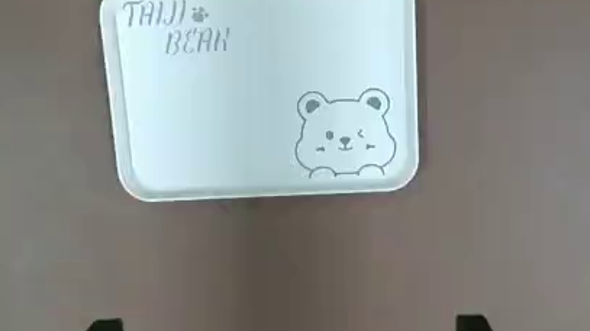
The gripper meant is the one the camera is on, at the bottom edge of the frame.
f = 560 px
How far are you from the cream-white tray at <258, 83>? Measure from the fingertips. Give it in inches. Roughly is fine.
17 in from the fingertips.

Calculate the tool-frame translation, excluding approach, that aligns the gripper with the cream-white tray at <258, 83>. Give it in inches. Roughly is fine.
Go 2 in to the left and 2 in up.

